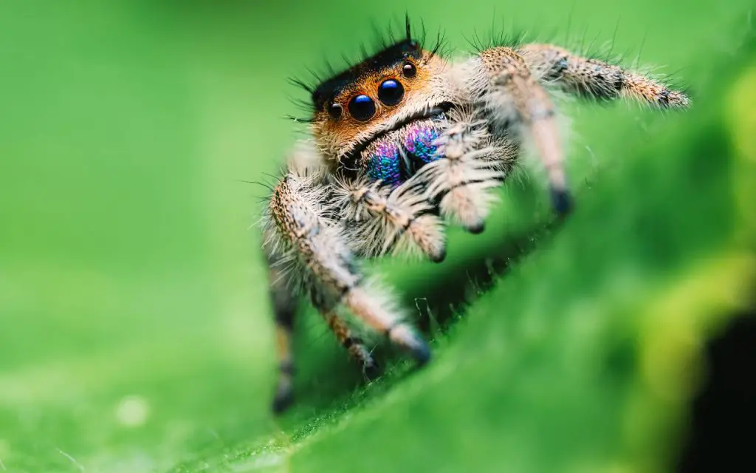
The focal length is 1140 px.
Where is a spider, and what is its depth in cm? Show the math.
Pixel: (413, 171)
Edges: (272, 292), (565, 50)
Span in pixels = sqrt((565 - 272)**2 + (292 - 50)**2) = 380 px
Physical span ~ 1.1 cm
Distance = focal length * physical span / span in pixels = 1140 * 1.1 / 380 = 3.3 cm
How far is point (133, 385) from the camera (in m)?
0.042
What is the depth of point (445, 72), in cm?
3.6
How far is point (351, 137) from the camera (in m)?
0.035
